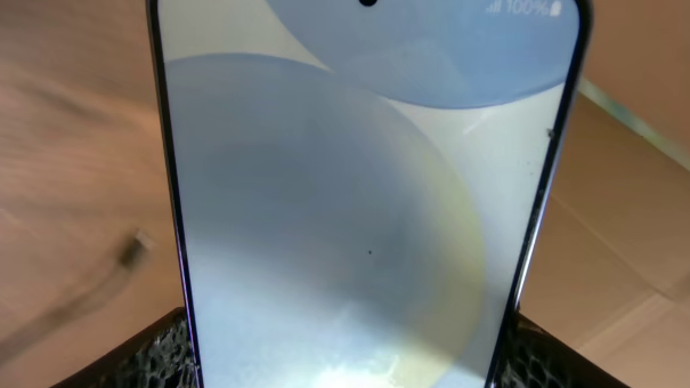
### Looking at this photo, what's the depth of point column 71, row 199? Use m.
0.207 m

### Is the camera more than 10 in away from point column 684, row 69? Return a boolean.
true

